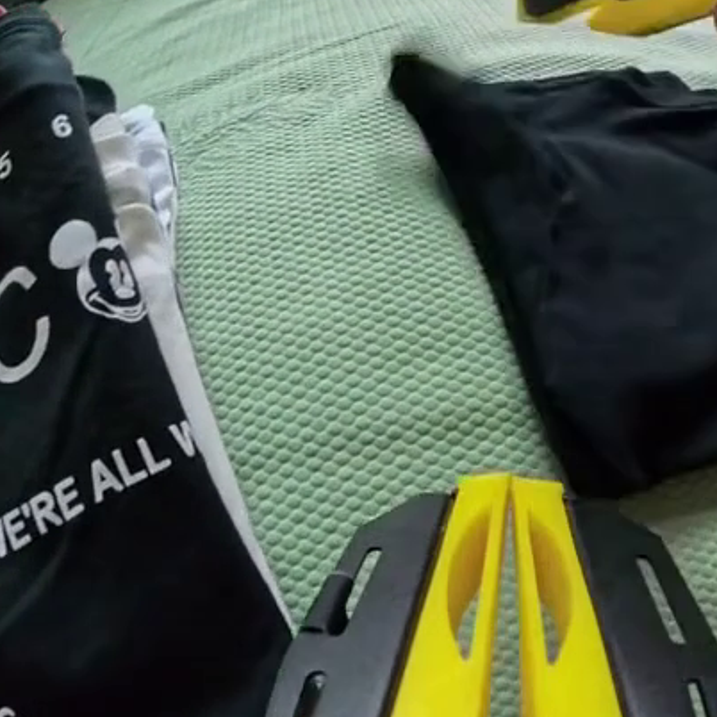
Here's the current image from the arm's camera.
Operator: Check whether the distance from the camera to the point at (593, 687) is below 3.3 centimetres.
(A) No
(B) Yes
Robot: (A) No
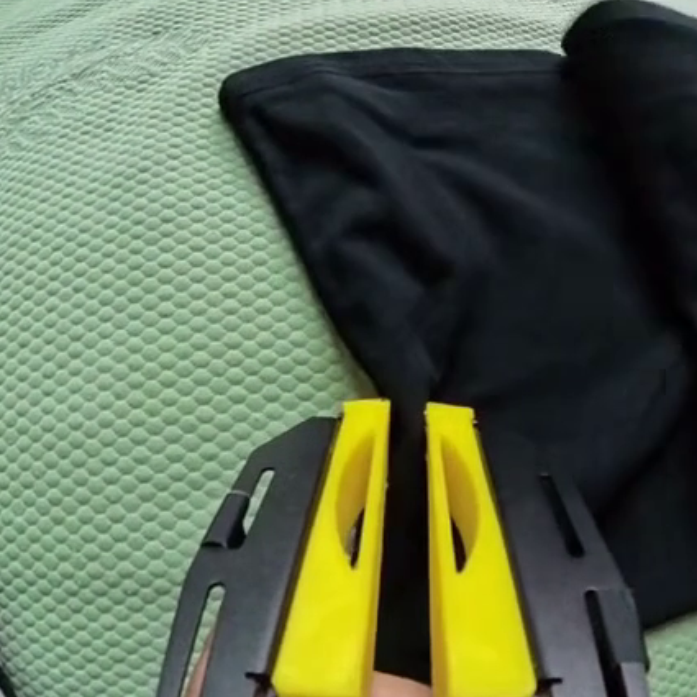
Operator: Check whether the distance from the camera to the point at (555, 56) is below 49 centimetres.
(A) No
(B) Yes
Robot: (B) Yes
